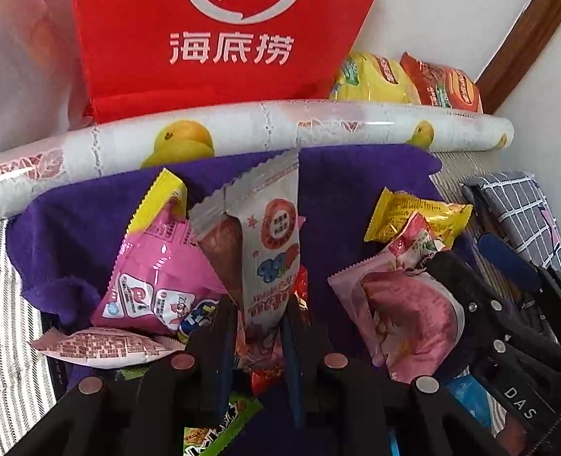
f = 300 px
Out of the surface at 229,50 and the surface at 317,388, the one further from the camera is the surface at 229,50.
Of the surface at 231,277 and the surface at 442,102, the one with the larger depth is the surface at 442,102.
The segment joining the surface at 112,281 and the surface at 317,206 has a length of 16.7cm.
Measured point to point, the surface at 231,277 and the surface at 296,54 are 20.7cm apart.
The estimated depth of the surface at 296,54 from the camera is 21.9cm.
The actual distance between the surface at 442,102 and the surface at 317,388 is close to 46.1cm.
